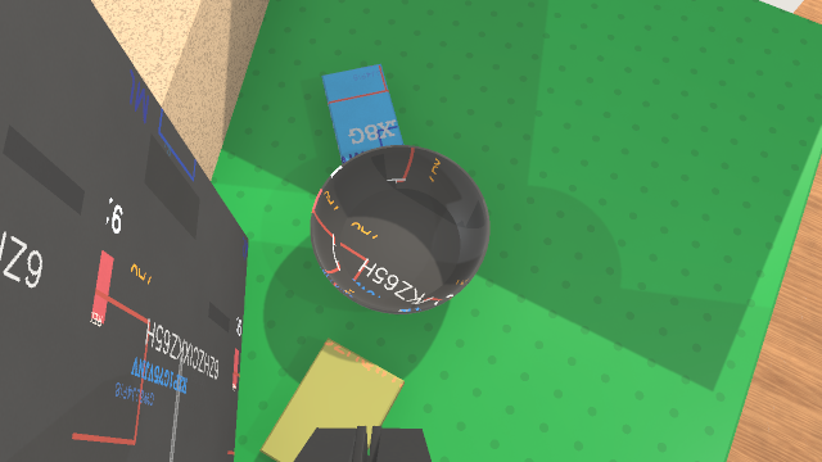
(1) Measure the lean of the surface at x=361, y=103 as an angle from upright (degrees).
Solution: 90°
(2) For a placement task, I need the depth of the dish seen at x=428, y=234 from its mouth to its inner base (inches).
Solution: 1.0 inches
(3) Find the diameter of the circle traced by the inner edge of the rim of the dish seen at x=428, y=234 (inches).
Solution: 3.1 inches
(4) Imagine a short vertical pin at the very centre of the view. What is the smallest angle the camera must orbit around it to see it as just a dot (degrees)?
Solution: 21°
